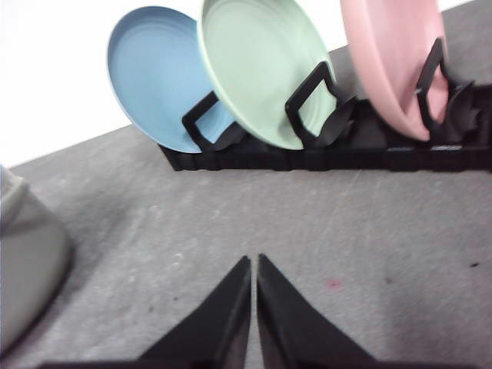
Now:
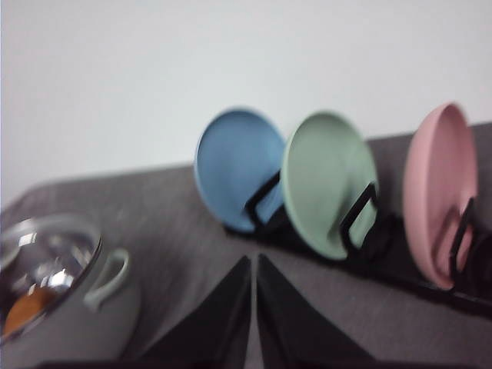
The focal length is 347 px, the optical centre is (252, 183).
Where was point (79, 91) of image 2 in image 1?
[3, 58]
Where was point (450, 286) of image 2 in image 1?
[426, 135]
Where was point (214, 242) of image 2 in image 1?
[160, 180]
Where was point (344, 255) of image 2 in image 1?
[300, 146]
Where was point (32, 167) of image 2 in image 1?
out of view
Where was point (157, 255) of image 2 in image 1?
[98, 207]
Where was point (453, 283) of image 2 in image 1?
[429, 131]
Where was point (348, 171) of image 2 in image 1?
[295, 58]
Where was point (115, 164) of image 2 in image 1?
[61, 138]
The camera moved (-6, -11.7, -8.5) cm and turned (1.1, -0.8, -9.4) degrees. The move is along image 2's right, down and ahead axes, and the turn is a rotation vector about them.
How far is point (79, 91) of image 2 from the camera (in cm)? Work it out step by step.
Match in image 1: (3, 58)
Lens distortion: small
With the camera's turn undone = (3, 58) rotated by (-1.1, 0.8, 9.4) degrees = (35, 29)
Shift in y = 29 − 91 = -62 px
Pixels from centre = 29 − 183 = -154 px
Depth = (focal length × move down − pixels from centre × move ahead) / shift = (347 × (-11.7) − (-154) × (-8.5)) / (-62) = (-4059.9 − 1309) / (-62) = -5368.9 / (-62) = 86.6 cm
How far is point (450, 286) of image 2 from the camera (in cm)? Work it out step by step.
Match in image 1: (426, 135)
Lens distortion: small
With the camera's turn undone = (426, 135) rotated by (-1.1, 0.8, 9.4) degrees = (437, 171)
Shift in y = 171 − 286 = -115 px
Pixels from centre = 171 − 183 = -12 px
Depth = (focal length × move down − pixels from centre × move ahead) / shift = (347 × (-11.7) − (-12) × (-8.5)) / (-115) = (-4059.9 − 102) / (-115) = -4161.9 / (-115) = 36.2 cm
